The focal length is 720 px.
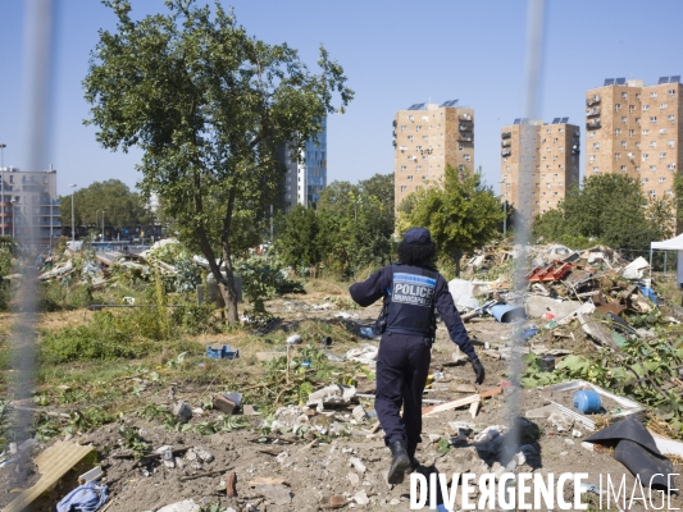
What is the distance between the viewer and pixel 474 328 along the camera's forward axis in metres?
15.4

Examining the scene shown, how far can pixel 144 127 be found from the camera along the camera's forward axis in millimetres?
12610

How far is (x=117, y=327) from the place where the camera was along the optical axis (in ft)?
40.5

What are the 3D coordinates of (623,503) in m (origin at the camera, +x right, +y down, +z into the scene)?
(1.92, 1.68, 4.84)

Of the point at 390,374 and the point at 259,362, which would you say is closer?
the point at 390,374

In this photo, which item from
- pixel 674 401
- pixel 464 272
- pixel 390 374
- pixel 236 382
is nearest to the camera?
pixel 390 374

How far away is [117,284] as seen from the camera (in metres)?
22.5

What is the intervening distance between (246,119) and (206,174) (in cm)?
121

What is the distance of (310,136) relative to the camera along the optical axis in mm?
13510

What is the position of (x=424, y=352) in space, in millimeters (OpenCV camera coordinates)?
(570, 662, 4910)

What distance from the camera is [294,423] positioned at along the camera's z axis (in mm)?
6755

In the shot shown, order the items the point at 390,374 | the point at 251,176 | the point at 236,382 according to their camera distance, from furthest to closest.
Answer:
the point at 251,176 > the point at 236,382 > the point at 390,374

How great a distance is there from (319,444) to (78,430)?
212cm

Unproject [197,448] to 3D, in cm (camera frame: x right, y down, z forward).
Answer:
(-112, 151, 567)

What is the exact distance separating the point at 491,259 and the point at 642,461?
82.8 ft

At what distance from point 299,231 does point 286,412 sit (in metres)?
21.7

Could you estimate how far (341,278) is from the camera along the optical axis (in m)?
27.5

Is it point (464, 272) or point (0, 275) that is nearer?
point (0, 275)

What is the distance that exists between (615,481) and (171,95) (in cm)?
989

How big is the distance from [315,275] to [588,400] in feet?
71.8

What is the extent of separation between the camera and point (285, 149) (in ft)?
45.9

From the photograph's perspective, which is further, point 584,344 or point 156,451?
point 584,344

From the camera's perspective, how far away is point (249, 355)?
1095 cm
